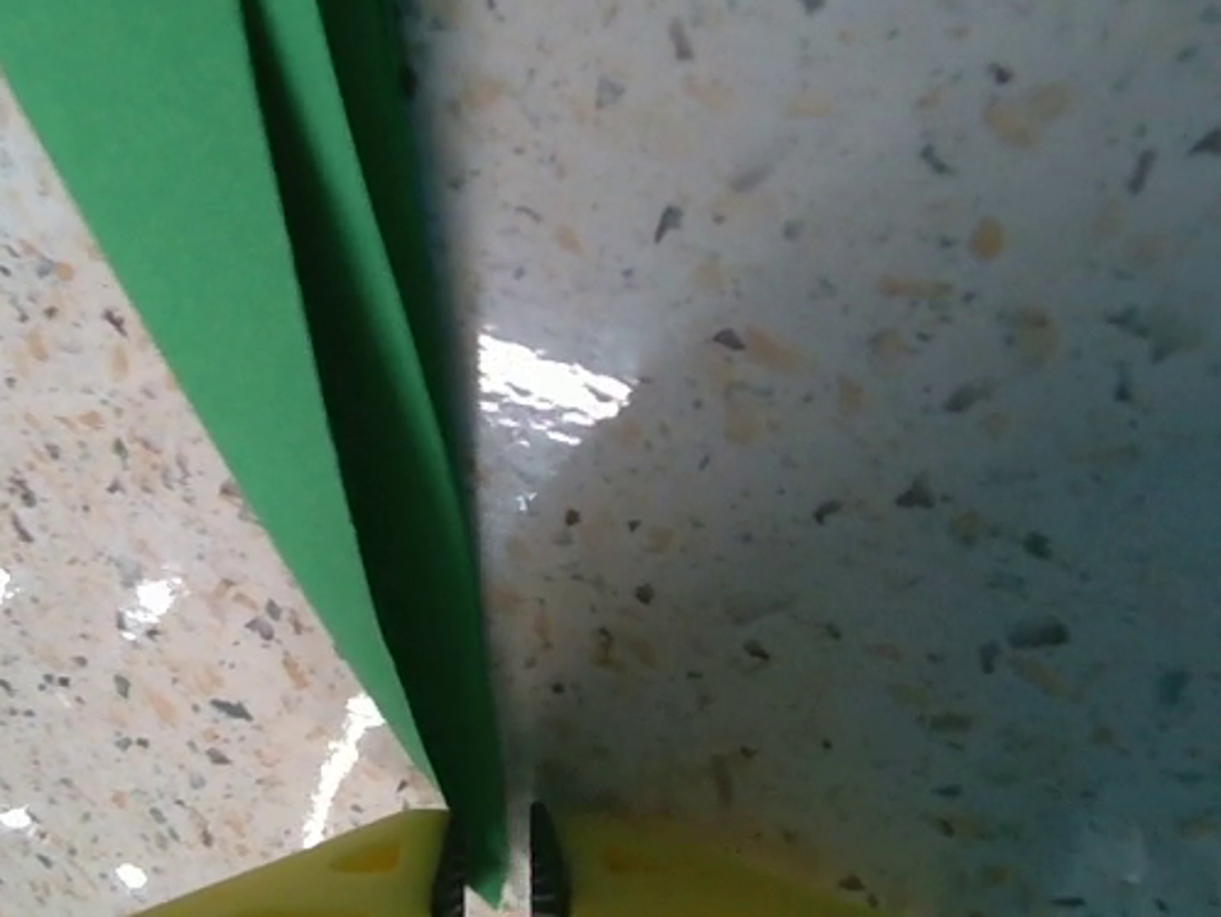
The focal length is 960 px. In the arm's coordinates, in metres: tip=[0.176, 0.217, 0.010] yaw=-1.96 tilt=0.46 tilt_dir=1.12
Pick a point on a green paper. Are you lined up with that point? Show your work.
Green paper: at (221, 133)
Spot straight below the gripper: (505, 846)
Error right in the picture ≈ -0.022 m
Error up in the picture ≈ 0.066 m
Picture right, in the arm's axes = (cos(yaw), sin(yaw)) = (cos(-1.96), sin(-1.96)) = (-0.379, -0.925)
Picture up, in the arm's axes = (-sin(yaw), cos(yaw)) = (0.925, -0.379)
Move = error right × picture right + error up × picture up = -0.022 × (-0.379, -0.925) + 0.066 × (0.925, -0.379) = (0.069, -0.005) m
Target = tip + move = (0.176, 0.217) + (0.069, -0.005) = (0.245, 0.212) m
Distance to move = √(0.069² + (-0.005)²) = 0.069 m
Lined up (within 0.02 m)? 0.069 ≥ 0.02, so no
